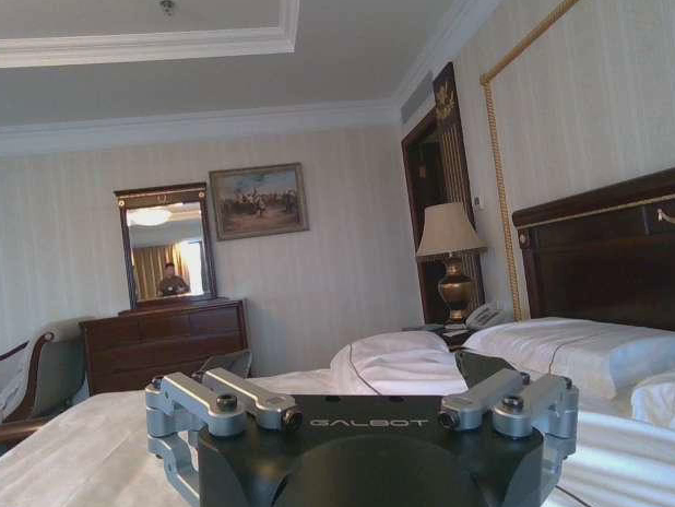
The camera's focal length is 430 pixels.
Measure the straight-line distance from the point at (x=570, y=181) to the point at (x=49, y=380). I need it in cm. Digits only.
336
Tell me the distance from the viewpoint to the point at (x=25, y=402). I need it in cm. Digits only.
271
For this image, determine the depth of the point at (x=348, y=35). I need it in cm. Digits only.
281
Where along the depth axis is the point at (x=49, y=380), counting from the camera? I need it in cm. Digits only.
287
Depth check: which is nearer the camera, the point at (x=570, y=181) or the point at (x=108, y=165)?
point at (x=570, y=181)
